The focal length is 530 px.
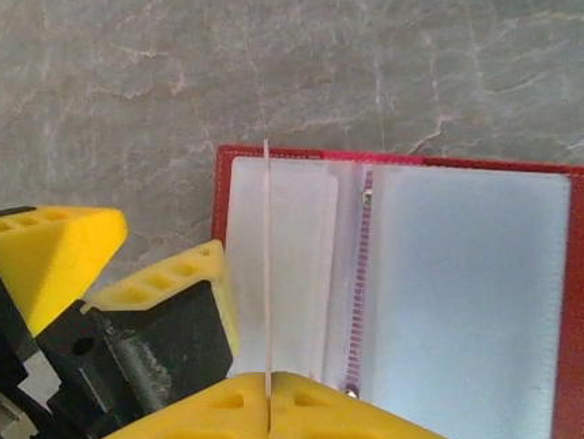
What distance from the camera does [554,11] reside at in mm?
150

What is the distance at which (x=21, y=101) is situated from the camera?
39.1 cm

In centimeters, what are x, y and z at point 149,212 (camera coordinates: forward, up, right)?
(28.4, 0.4, -7.7)

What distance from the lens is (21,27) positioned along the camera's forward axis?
0.387 m

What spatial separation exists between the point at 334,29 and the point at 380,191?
0.213ft

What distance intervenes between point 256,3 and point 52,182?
8.31 inches

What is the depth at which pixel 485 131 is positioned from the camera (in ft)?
0.540

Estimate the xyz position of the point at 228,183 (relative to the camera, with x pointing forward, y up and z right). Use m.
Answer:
(0.242, 0.017, -0.029)

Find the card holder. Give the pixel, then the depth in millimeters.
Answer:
[470,312], 171 millimeters

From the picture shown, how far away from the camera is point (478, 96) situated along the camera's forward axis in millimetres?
165

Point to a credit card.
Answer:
(267,271)

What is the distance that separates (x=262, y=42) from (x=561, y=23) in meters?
0.118

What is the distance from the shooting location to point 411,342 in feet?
0.605

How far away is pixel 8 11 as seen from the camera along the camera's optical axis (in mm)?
402

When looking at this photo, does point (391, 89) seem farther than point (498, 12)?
Yes

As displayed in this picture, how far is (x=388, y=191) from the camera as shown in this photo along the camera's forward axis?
0.188 meters

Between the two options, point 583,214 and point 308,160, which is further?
point 308,160

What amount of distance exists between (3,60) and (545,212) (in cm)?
41.7

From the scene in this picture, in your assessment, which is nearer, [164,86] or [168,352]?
[168,352]
